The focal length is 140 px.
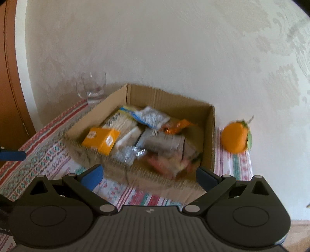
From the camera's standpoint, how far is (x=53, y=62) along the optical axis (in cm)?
48.4

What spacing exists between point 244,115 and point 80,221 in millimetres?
433

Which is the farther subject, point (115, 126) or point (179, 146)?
point (115, 126)

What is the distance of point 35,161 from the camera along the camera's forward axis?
245 mm

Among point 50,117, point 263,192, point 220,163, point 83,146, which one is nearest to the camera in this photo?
point 263,192

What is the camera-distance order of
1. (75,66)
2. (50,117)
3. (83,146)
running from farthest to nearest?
(50,117) > (75,66) > (83,146)

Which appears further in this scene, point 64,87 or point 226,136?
point 64,87

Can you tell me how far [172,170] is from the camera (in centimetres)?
23.7

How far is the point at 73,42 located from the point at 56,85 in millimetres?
247

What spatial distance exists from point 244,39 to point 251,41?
17 millimetres

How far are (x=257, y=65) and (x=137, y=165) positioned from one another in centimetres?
37.6

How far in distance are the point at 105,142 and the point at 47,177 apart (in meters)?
0.15

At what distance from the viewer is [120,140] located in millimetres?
279

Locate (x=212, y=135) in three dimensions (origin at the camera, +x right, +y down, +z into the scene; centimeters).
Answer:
(12.2, 0.6, 26.3)

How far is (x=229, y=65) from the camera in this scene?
0.29 meters

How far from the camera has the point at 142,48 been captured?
35.0cm

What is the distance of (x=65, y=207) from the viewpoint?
2.04 inches

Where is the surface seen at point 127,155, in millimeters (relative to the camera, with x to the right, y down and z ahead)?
(-42, 41, 258)

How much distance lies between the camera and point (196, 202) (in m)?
0.06

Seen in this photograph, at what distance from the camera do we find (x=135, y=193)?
0.763 feet

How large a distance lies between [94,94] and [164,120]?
0.24 meters

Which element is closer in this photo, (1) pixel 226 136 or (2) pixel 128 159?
(2) pixel 128 159

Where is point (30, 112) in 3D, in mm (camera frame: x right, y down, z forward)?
(-786, -136, 695)
